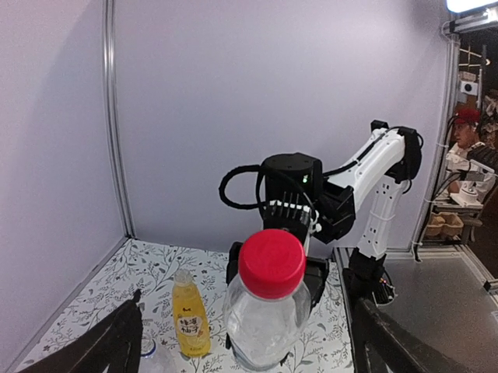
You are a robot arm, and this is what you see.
> Along the approach axis only, how far from the fingertips to the yellow-liquid bottle? Give it in centimeters.
21.6
> Sideways distance, fingertips to the yellow-liquid bottle? Give it in centimeters. Use signs: + is right.
-9.9
> Is the red cap at <272, 258> to the gripper's left or to its right?
right
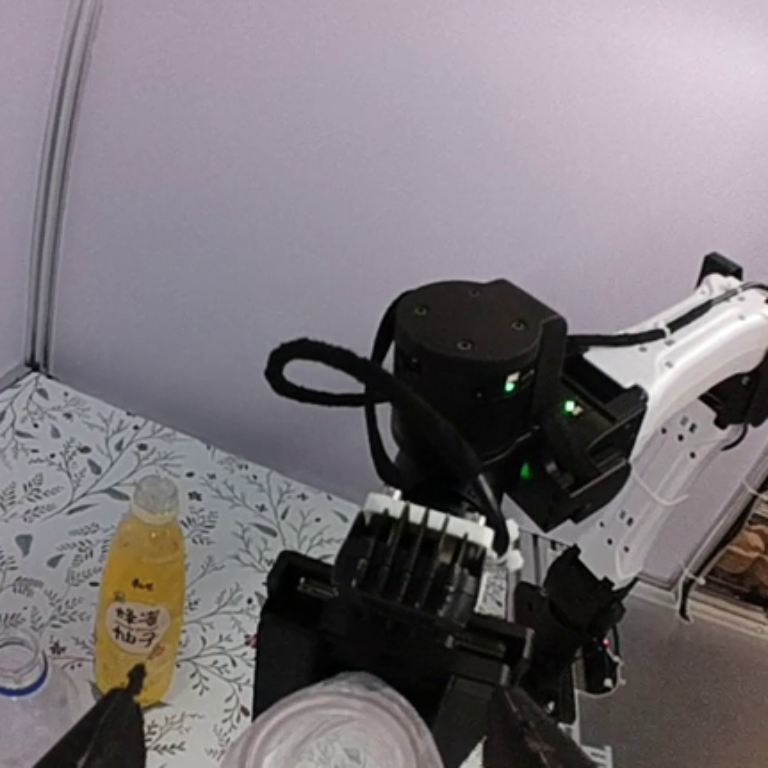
> Along the approach axis only, how far from the fingertips to the yellow bottle? Give it in centimeters.
22.8
> Sideways distance, fingertips to the cap at <154, 494>? Give it in centimeters. Count right as positive.
-10.0
> Is the yellow bottle to the gripper's left or to its right?
left
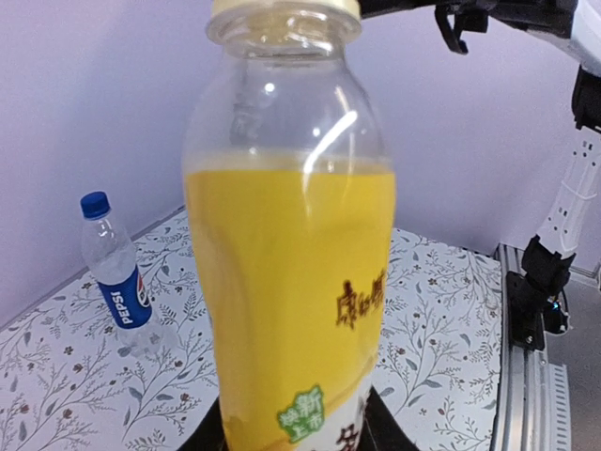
> Along the approach axis only, how far from the fingertips to the cap at <95, 202>? Give it in centimeters.
19.6
> Sideways distance, fingertips to the cap at <95, 202>? Give it in centimeters. Use signs: + is right.
-20.4
> Is the bottle at <107, 246> to the gripper's left or to its right?
left
